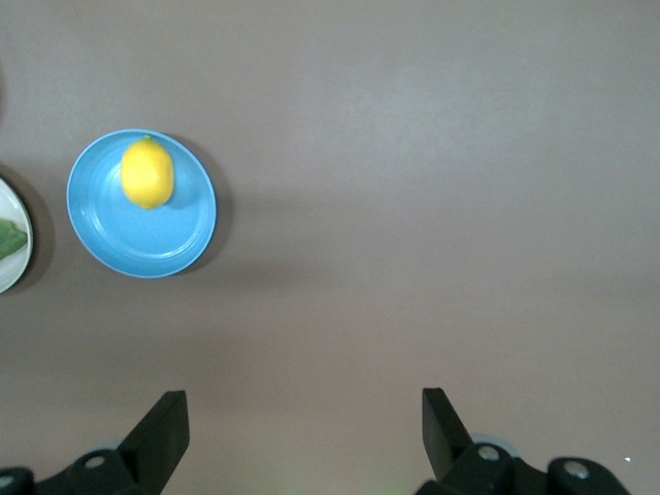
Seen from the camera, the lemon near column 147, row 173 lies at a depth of 48.6 cm.
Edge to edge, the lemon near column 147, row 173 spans 7.5 cm.
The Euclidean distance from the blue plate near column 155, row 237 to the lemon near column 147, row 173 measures 10.3 cm.
